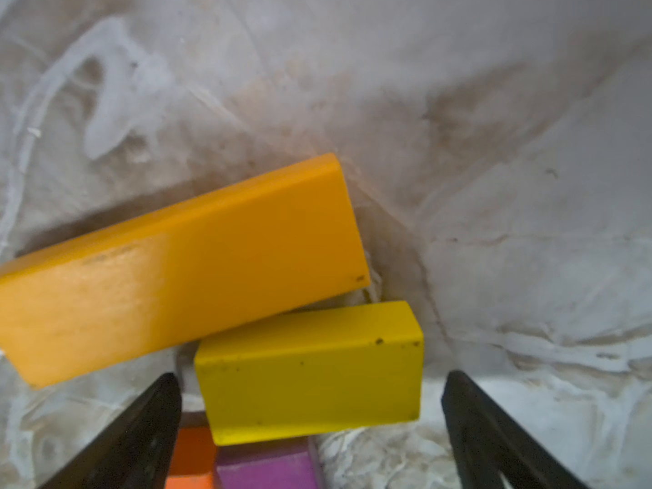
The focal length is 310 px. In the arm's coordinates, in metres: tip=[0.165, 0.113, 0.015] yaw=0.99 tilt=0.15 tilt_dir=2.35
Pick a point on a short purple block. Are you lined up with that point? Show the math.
Short purple block: pixel (266, 467)
Going straight down, the gripper lands at: (315, 388)
Error right in the picture: about -0.015 m
Error up in the picture: about -0.022 m
Picture right, in the arm's axes = (cos(yaw), sin(yaw)) = (cos(0.99), sin(0.99)) = (0.549, 0.836)
Picture up, in the arm's axes = (-sin(yaw), cos(yaw)) = (-0.836, 0.549)
Move = error right * picture right + error up * picture up = -0.015 * (0.549, 0.836) + (-0.022) * (-0.836, 0.549) = (0.010, -0.025) m
Target = tip + move = (0.165, 0.113) + (0.010, -0.025) = (0.175, 0.088) m
Length of the move = sqrt(0.010^2 + (-0.025)^2) = 0.027 m
Lined up (within 0.02 m)? 0.027 >= 0.02, so no
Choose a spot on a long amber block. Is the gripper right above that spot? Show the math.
Long amber block: pixel (166, 269)
Going straight down, the gripper lands at: (315, 388)
Error right in the picture: about -0.034 m
Error up in the picture: about 0.045 m
Picture right, in the arm's axes = (cos(yaw), sin(yaw)) = (cos(0.99), sin(0.99)) = (0.549, 0.836)
Picture up, in the arm's axes = (-sin(yaw), cos(yaw)) = (-0.836, 0.549)
Move = error right * picture right + error up * picture up = -0.034 * (0.549, 0.836) + 0.045 * (-0.836, 0.549) = (-0.056, -0.004) m
Target = tip + move = (0.165, 0.113) + (-0.056, -0.004) = (0.109, 0.109) m
Length of the move = sqrt((-0.056)^2 + (-0.004)^2) = 0.056 m
Lined up (within 0.02 m)? 0.056 >= 0.02, so no
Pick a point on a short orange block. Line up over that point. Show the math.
Short orange block: pixel (190, 457)
Going straight down, the gripper lands at: (315, 388)
Error right in the picture: about -0.040 m
Error up in the picture: about -0.021 m
Picture right, in the arm's axes = (cos(yaw), sin(yaw)) = (cos(0.99), sin(0.99)) = (0.549, 0.836)
Picture up, in the arm's axes = (-sin(yaw), cos(yaw)) = (-0.836, 0.549)
Move = error right * picture right + error up * picture up = -0.040 * (0.549, 0.836) + (-0.021) * (-0.836, 0.549) = (-0.004, -0.045) m
Target = tip + move = (0.165, 0.113) + (-0.004, -0.045) = (0.161, 0.068) m
Length of the move = sqrt((-0.004)^2 + (-0.045)^2) = 0.045 m
Lined up already (within 0.02 m)? 0.045 >= 0.02, so no
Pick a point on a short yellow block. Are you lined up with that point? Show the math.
Short yellow block: pixel (308, 373)
Going straight down, the gripper lands at: (315, 388)
Error right in the picture: about -0.002 m
Error up in the picture: about 0.013 m
Picture right, in the arm's axes = (cos(yaw), sin(yaw)) = (cos(0.99), sin(0.99)) = (0.549, 0.836)
Picture up, in the arm's axes = (-sin(yaw), cos(yaw)) = (-0.836, 0.549)
Move = error right * picture right + error up * picture up = -0.002 * (0.549, 0.836) + 0.013 * (-0.836, 0.549) = (-0.012, 0.005) m
Target = tip + move = (0.165, 0.113) + (-0.012, 0.005) = (0.153, 0.118) m
Length of the move = sqrt((-0.012)^2 + 0.005^2) = 0.013 m
Lined up (within 0.02 m)? 0.013 < 0.02, so yes
